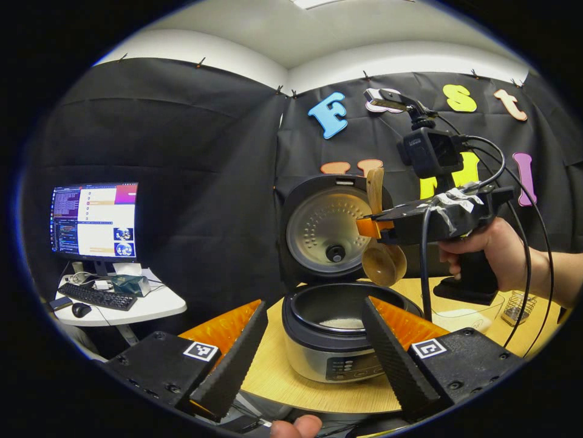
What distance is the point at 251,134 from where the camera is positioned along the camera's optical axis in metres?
0.958

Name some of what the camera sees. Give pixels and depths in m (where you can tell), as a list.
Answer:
- light wooden spoon (382, 258)
- round silver-and-black rice cooker (333, 347): 0.170 m
- lit monitor (95, 220)
- clear plastic container (467, 316)
- pale wooden round table (282, 380)
- white desk (139, 306)

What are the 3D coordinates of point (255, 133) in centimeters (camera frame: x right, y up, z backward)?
(-21.7, 54.3, -97.8)

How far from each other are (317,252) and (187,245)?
704 mm

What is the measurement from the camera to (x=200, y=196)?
2.750 feet

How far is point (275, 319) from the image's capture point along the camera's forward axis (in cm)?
48.8

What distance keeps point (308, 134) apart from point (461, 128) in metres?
0.825

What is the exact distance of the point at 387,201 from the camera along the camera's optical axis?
0.306m

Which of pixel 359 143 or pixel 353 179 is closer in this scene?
pixel 353 179

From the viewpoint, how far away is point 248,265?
3.166 feet

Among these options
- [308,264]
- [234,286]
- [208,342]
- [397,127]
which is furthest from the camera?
[234,286]

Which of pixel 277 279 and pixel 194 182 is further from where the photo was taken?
pixel 277 279

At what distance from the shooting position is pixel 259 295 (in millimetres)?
992

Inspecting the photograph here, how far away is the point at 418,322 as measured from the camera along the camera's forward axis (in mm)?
80

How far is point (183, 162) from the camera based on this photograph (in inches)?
29.03

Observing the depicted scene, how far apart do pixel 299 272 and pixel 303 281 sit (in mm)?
32

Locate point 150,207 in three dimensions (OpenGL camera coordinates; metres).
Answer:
(-0.618, 0.056, -0.674)

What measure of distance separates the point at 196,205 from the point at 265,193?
384mm
